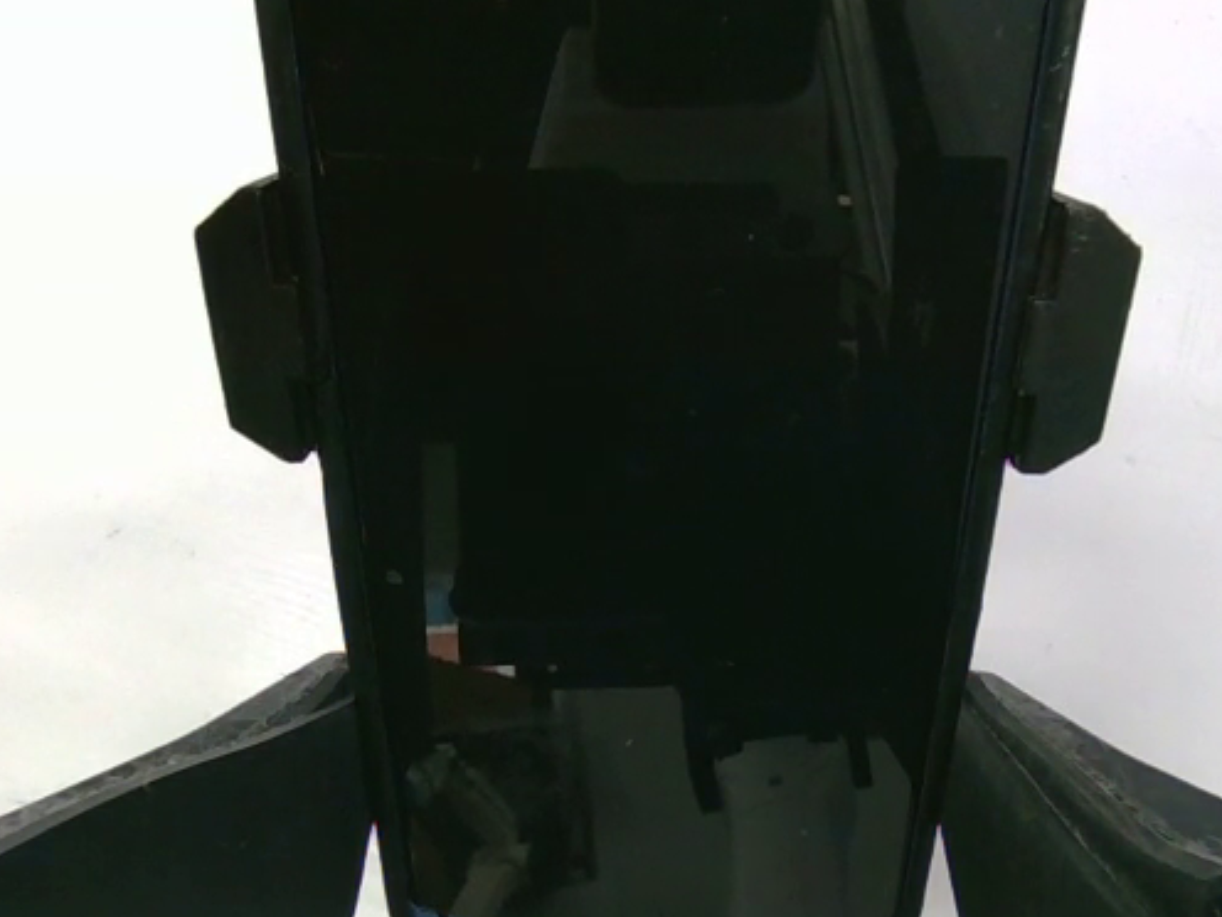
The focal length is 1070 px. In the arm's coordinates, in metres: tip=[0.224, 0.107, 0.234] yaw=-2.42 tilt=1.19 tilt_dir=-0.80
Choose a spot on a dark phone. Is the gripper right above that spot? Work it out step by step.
Dark phone: at (666, 242)
Going straight down, the gripper lands at: (658, 675)
Gap right in the picture ≈ 0.009 m
Gap up in the picture ≈ 0.030 m
Picture right, in the arm's axes = (cos(yaw), sin(yaw)) = (cos(-2.42), sin(-2.42)) = (-0.751, -0.661)
Picture up, in the arm's axes = (-sin(yaw), cos(yaw)) = (0.661, -0.751)
Move = gap right × picture right + gap up × picture up = 0.009 × (-0.751, -0.661) + 0.030 × (0.661, -0.751) = (0.013, -0.028) m
Goal = tip + move = (0.224, 0.107) + (0.013, -0.028) = (0.237, 0.079) m
Distance to move = √(0.013² + (-0.028)²) = 0.031 m
Lined up (within 0.02 m)? 0.031 ≥ 0.02, so no
